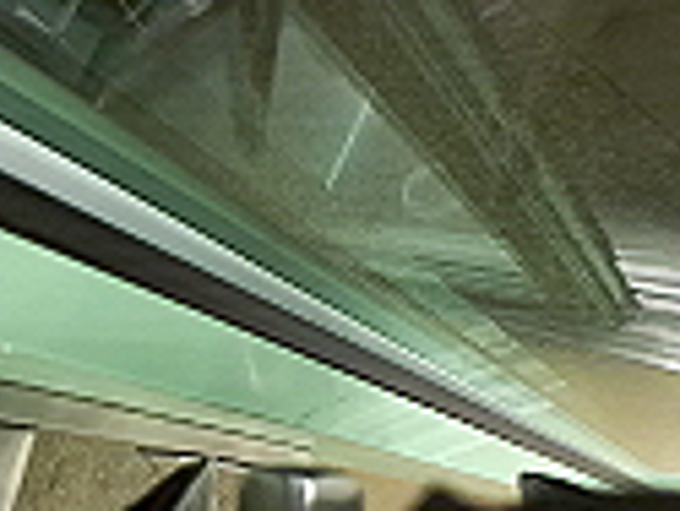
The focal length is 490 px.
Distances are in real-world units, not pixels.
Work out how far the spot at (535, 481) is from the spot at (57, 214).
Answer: 5.9 inches
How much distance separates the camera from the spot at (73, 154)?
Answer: 5.8 inches
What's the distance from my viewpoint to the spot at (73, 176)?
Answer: 5.8 inches
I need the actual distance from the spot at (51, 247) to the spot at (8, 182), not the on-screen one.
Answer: 0.9 inches
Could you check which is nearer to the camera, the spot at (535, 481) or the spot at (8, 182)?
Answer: The spot at (535, 481)
